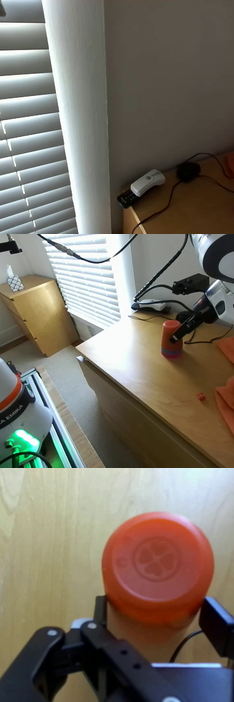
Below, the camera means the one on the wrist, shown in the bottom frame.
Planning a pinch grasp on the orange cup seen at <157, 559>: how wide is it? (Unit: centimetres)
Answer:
6
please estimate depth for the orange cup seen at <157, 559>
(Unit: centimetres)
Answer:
14
